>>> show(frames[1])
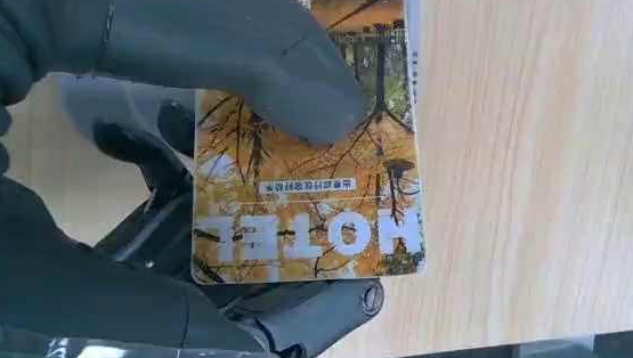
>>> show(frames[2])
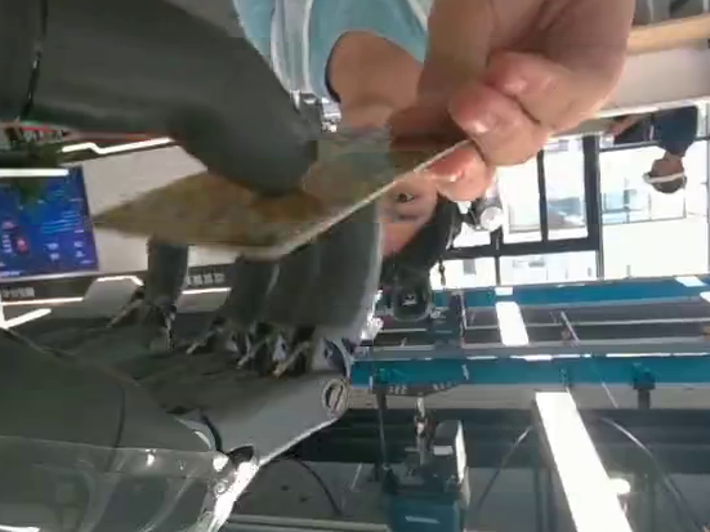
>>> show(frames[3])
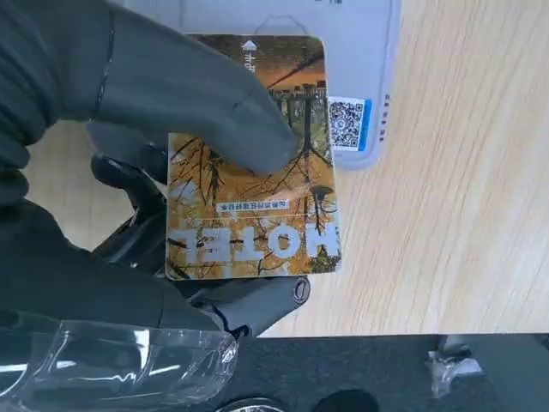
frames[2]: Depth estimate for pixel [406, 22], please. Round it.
63 cm
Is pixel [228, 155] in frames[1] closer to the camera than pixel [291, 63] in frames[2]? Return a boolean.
true
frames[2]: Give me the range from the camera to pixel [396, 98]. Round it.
67 cm
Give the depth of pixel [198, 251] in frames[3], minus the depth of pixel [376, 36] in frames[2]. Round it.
-54 cm
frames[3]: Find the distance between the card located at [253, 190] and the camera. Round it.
12 cm
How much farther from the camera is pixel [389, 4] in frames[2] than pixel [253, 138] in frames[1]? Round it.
51 cm
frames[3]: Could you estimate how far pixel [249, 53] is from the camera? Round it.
12 cm
